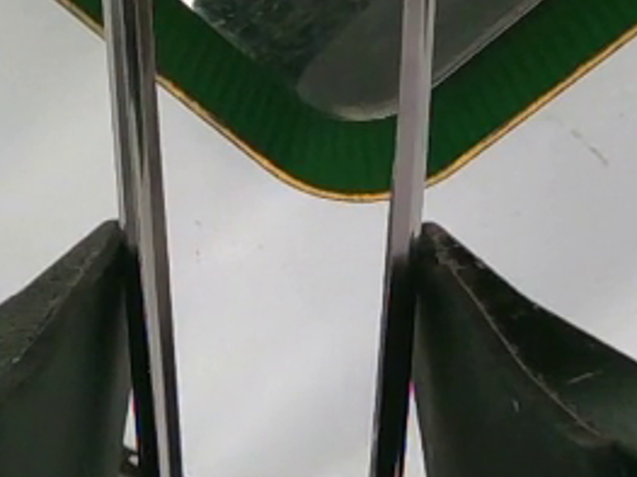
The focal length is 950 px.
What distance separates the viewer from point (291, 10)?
21.7cm

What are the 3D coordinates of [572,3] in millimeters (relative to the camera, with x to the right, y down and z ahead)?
(57, -53, 211)

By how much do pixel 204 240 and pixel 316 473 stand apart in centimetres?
10.6

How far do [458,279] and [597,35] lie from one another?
0.361 ft

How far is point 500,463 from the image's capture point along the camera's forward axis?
89mm

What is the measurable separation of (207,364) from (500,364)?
0.212 meters

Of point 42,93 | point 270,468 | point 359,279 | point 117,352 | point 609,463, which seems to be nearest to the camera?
point 609,463

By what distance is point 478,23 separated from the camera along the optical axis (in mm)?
220

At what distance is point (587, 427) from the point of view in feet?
0.238

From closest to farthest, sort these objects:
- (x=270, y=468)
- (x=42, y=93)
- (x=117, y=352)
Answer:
(x=117, y=352) < (x=42, y=93) < (x=270, y=468)

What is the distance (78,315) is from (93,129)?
0.143 m

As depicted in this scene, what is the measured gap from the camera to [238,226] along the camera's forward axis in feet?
0.856

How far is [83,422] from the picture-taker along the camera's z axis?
108mm

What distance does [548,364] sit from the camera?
3.57 inches

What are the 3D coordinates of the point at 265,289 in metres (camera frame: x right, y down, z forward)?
(-0.016, 0.014, 0.276)

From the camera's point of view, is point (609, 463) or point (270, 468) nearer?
point (609, 463)

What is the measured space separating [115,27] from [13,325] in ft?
0.375

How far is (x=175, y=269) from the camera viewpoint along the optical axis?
27.1 cm

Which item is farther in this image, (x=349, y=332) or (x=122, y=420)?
(x=349, y=332)

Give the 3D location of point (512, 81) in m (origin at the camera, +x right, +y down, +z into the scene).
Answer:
(0.044, -0.036, 0.215)

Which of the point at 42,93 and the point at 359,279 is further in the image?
the point at 359,279

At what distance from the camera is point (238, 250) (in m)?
0.267
